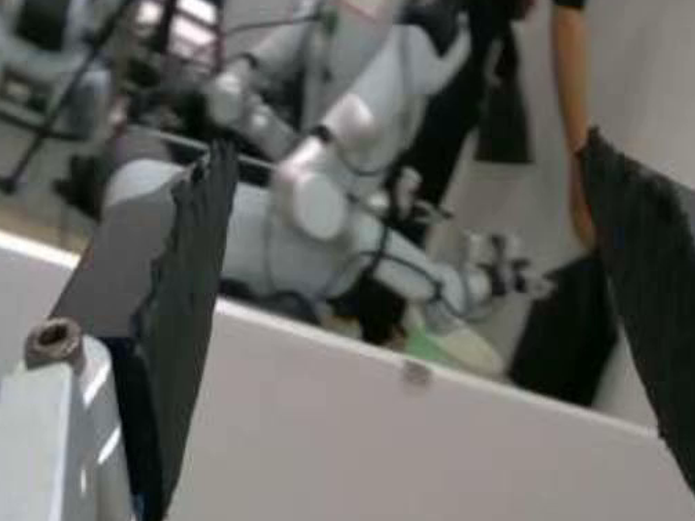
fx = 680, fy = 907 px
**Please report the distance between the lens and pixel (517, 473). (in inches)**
Around 41.4 in

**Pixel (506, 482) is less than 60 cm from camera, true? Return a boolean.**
False

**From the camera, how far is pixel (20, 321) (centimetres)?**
Around 68.9 cm

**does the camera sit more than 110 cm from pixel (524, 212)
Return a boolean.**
True

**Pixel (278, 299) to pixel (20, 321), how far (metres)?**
Around 0.651 m

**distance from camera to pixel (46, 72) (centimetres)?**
Around 227.7 cm

